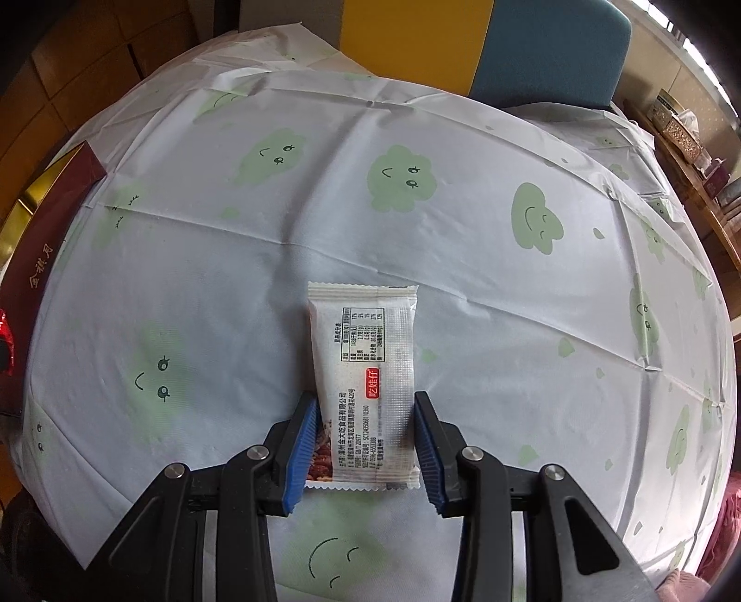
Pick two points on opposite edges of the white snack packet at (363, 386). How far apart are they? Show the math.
Physical size ≈ 3.9 cm
Endpoints: (317, 386), (414, 386)
Apparent size = 414 - 317 = 97 px
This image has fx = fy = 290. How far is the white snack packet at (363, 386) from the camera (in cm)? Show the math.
Depth = focal length × physical size / apparent size = 290 × 3.9 / 97 = 11.7 cm
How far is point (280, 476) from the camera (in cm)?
6.9
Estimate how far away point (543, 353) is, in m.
0.131
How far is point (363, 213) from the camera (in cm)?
15.4
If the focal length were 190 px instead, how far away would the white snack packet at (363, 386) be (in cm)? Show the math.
Depth = focal length × physical size / apparent size = 190 × 3.9 / 97 = 7.6 cm
